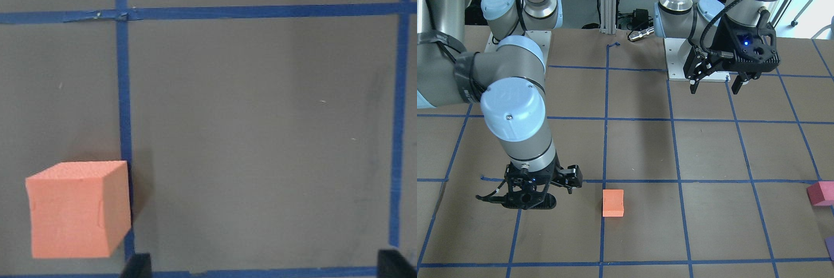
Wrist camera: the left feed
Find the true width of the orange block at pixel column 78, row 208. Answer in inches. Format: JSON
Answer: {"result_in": 3.1}
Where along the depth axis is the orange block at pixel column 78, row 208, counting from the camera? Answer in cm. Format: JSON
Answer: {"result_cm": 27.4}
